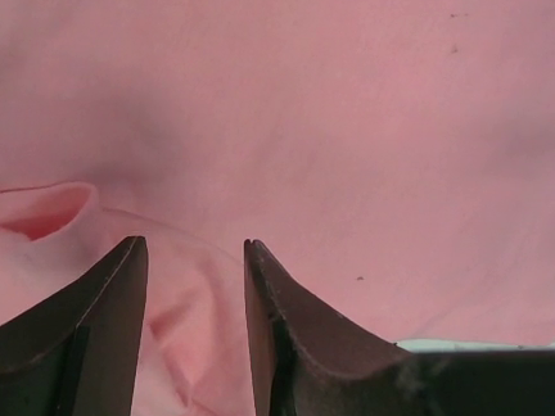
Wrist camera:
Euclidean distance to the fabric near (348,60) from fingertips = 88 millimeters
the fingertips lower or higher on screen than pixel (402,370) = higher
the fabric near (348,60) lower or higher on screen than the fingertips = higher
